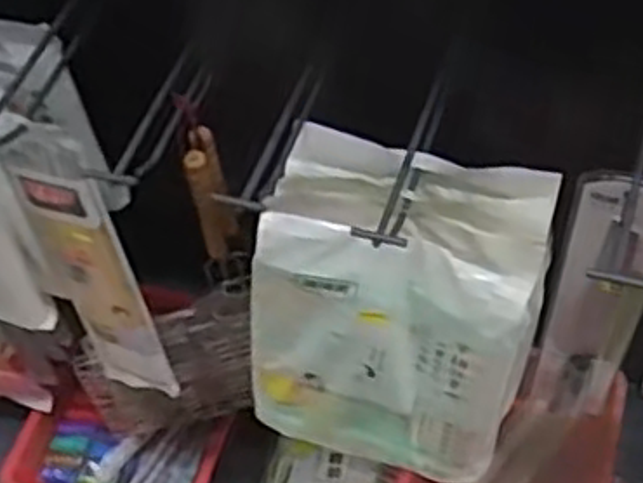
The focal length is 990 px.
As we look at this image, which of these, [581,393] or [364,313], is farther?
[581,393]

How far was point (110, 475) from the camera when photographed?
50.04 inches

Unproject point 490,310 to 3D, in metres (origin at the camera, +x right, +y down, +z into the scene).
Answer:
(0.125, 0.050, 0.722)

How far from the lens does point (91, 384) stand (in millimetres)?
1097

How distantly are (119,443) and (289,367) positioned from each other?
502 mm

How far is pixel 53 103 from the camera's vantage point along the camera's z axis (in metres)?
0.882

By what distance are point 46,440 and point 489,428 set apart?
665 millimetres

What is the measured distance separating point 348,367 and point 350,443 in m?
0.116

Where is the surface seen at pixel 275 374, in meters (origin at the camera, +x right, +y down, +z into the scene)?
(-0.040, 0.118, 0.877)

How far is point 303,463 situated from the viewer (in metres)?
1.298

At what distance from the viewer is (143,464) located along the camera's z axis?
1.297 meters

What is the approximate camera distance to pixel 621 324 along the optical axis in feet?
2.796

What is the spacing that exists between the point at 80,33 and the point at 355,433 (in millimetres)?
419

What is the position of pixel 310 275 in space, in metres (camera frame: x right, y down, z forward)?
(-0.008, 0.026, 0.766)

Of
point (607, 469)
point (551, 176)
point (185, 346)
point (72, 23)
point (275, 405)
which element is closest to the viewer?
point (551, 176)

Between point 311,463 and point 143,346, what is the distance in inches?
16.93

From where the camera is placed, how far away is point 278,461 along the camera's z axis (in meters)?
1.302

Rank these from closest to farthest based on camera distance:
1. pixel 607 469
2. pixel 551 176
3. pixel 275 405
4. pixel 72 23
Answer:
pixel 551 176 < pixel 72 23 < pixel 275 405 < pixel 607 469

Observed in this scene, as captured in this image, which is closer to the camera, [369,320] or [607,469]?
[369,320]

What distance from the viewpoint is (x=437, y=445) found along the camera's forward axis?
86.7cm

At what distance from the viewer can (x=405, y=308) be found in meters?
0.770

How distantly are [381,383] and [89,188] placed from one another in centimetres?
28.7

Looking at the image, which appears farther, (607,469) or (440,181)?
(607,469)
